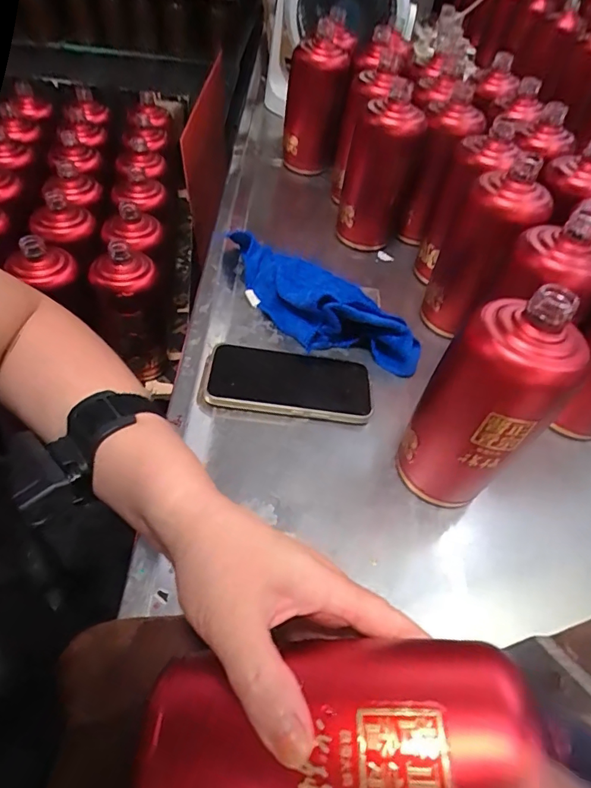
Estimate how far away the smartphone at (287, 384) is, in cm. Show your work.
Edge pixels: (207, 373), (371, 395)
Actual size across the line of sight ≈ 15.8 cm
Size in the image = √((371 - 207)² + (395 - 373)²) = 165 px
Focal length ≈ 460 px
Depth = focal length · actual size / size in the image = 460 · 15.8 / 165 = 44.0 cm
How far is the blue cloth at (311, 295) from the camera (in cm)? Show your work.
Edge pixels: (242, 271), (417, 363)
Actual size across the line of sight ≈ 21.9 cm
Size in the image = √((417 - 242)² + (363 - 271)²) = 198 px
Depth = focal length · actual size / size in the image = 460 · 21.9 / 198 = 50.9 cm
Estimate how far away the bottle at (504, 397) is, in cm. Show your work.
Edge pixels: (571, 291), (413, 493)
Actual size across the line of sight ≈ 18.8 cm
Size in the image = √((571 - 413)² + (493 - 291)²) = 256 px
Depth = focal length · actual size / size in the image = 460 · 18.8 / 256 = 33.8 cm
